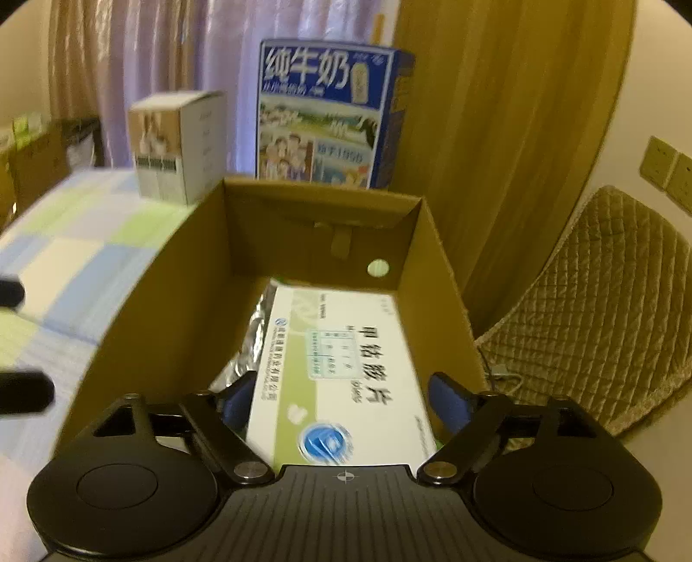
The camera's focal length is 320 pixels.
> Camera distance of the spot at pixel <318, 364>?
Looks like 13.3cm.
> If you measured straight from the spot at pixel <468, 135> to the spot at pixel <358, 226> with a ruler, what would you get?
That's roughly 38.9cm.
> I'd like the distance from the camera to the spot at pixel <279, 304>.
Maybe 15.2cm.
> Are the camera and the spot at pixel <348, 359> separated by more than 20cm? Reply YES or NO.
NO
